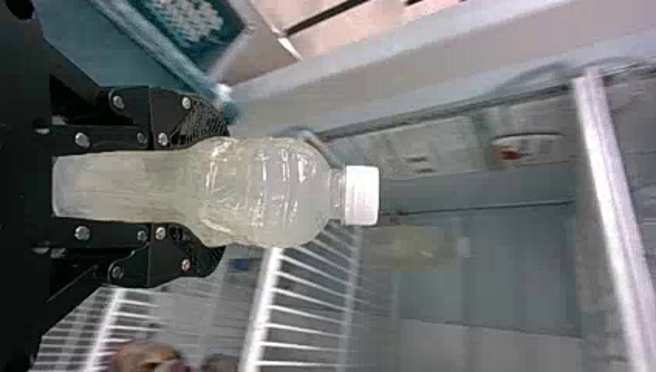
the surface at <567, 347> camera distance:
0.451 meters
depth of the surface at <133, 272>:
0.134 meters
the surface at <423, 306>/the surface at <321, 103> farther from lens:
the surface at <423, 306>
